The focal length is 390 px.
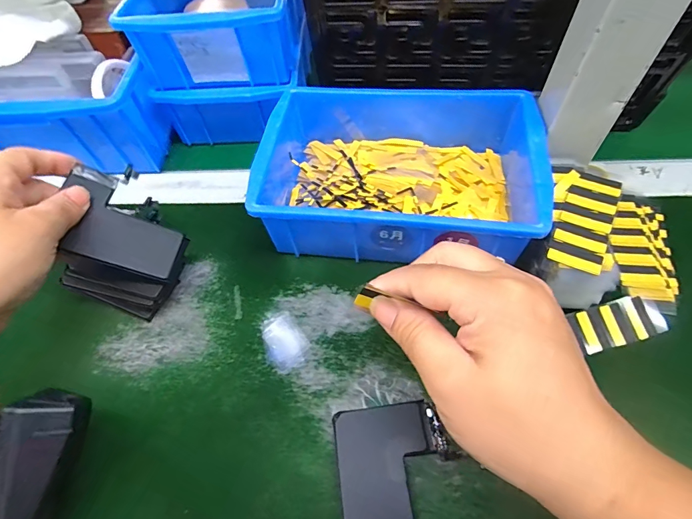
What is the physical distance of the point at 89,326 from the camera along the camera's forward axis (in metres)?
0.283

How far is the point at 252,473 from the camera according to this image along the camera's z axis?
0.228 metres

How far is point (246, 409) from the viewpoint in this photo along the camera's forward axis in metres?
0.248

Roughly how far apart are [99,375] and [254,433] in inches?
4.62

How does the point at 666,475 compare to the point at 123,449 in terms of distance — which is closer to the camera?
the point at 666,475

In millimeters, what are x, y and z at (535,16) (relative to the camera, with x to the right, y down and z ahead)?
(137, -175, 282)

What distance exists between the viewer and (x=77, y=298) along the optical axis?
0.289m

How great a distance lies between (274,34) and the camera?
0.987ft

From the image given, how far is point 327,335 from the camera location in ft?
0.894

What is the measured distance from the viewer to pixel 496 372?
13.9 centimetres

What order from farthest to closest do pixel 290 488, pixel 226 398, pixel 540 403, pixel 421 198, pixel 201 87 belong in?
pixel 201 87 > pixel 421 198 > pixel 226 398 > pixel 290 488 > pixel 540 403

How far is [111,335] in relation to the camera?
28.2 cm

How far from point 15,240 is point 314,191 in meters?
0.191

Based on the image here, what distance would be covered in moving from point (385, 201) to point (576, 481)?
0.691 ft

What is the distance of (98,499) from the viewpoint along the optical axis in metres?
0.227

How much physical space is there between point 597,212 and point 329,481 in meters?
0.237

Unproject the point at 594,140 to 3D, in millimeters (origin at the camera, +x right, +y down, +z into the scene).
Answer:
(176, -85, 277)

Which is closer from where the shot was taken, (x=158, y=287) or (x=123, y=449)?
(x=123, y=449)

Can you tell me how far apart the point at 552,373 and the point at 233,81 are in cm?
32.4

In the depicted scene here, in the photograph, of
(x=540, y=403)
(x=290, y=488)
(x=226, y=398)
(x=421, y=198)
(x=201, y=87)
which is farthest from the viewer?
(x=201, y=87)

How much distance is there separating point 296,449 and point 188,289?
0.474 ft

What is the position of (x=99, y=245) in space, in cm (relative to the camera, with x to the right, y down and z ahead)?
(-16.2, -0.9, 25.6)
